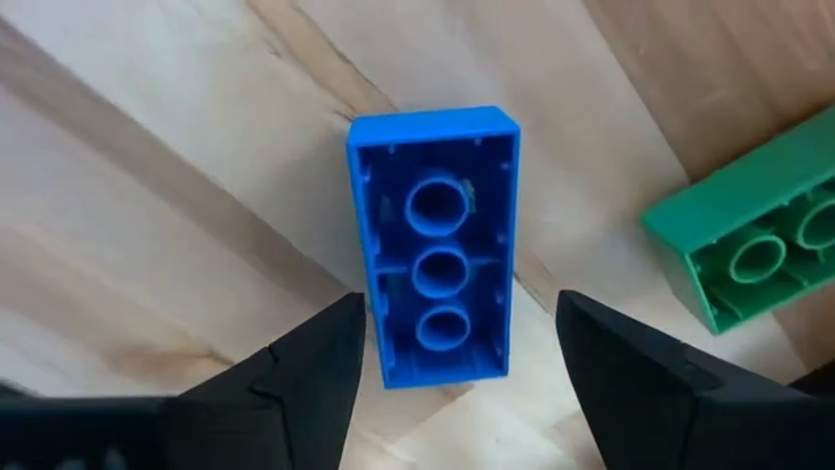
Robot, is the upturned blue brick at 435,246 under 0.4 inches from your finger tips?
no
